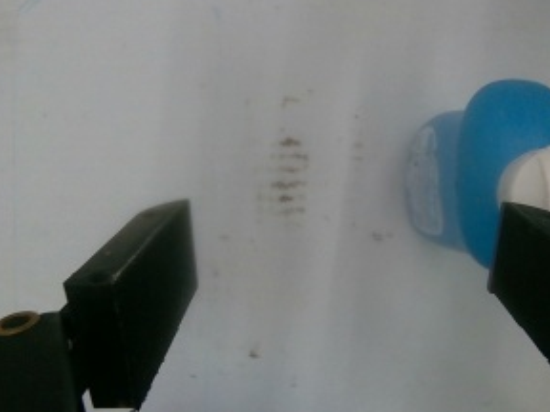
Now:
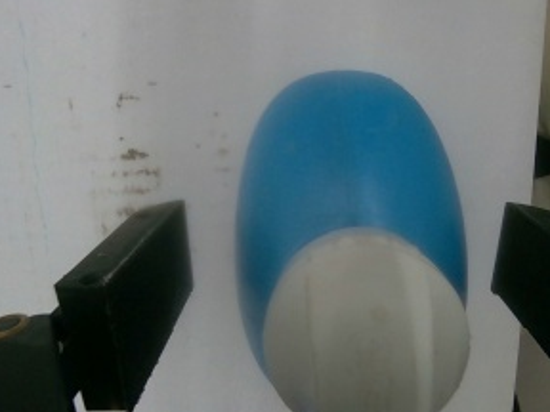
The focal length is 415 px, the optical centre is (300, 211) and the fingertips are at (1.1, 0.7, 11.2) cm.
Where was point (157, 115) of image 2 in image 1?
[311, 114]
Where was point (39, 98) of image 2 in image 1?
[224, 95]
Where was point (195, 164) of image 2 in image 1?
[336, 153]
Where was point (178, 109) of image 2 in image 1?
[328, 111]
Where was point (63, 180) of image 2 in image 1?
[233, 157]
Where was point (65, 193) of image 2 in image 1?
[233, 167]
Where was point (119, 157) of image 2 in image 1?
[278, 143]
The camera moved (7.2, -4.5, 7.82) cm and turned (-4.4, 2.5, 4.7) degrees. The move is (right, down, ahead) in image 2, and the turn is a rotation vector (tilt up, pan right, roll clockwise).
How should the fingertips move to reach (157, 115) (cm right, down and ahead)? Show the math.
Same point in image 1: (311, 114)
Lens distortion: small
Corrected for the turn = (311, 114) rotated by (4.4, -2.5, -4.7) degrees = (283, 80)
Shift in x = 283 - 157 = 126 px
Pixels from centre = 283 - 300 = -17 px
Depth = (focal length × move right - pixels from centre × move ahead) / shift = (415 × 7.2 - (-17) × 7.82) / 126 = (2988 - (-132.94)) / 126 = 3120.94 / 126 = 24.8 cm
Right of the camera = (x - centre x) × depth / focal length = (157 - 300) × 24.8 / 415 = -8.5 cm
Down from the camera = (y - centre y) × depth / focal length = (115 - 211) × 24.8 / 415 = -5.7 cm
Offset = (right, down, depth) - fingertips = (-8.5, -5.7, 24.8) - (1.1, 0.7, 11.2) = (-9.6, -6.4, 13.6) cm
Between the fingers? no
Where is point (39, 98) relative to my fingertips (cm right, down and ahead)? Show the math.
Same point in image 1: (224, 95)
Lens distortion: small
Corrected for the turn = (224, 95) rotated by (4.4, -2.5, -4.7) degrees = (192, 66)
Shift in x = 192 - 39 = 153 px
Pixels from centre = 192 - 300 = -108 px
Depth = (focal length × move right - pixels from centre × move ahead) / shift = (415 × 7.2 - (-108) × 7.82) / 153 = (2988 - (-844.56)) / 153 = 3832.56 / 153 = 25.0 cm
Right of the camera ≈ -15.9 cm
Down from the camera ≈ -6.9 cm
Offset = (right, down, depth) - fingertips = (-15.9, -6.9, 25.0) - (1.1, 0.7, 11.2) = (-17.0, -7.6, 13.8) cm
Between the fingers? no
